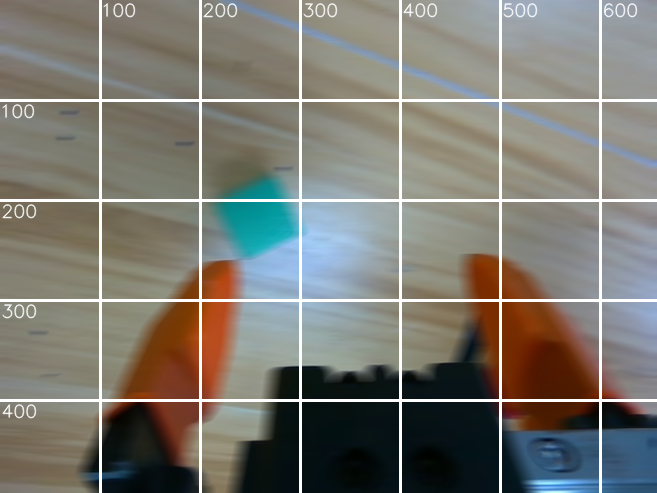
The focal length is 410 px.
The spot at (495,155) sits 30.9 cm from the camera.
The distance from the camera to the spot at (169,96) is 25.6 cm.
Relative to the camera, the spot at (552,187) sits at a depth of 32.6 cm.
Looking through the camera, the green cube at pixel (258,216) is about 24.7 cm away.
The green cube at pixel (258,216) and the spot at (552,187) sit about 24.1 cm from each other.
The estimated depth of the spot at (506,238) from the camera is 33.1 cm.
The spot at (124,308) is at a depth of 28.8 cm.
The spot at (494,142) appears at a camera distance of 30.6 cm.
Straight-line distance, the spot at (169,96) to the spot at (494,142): 23.4 cm.
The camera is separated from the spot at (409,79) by 28.2 cm.
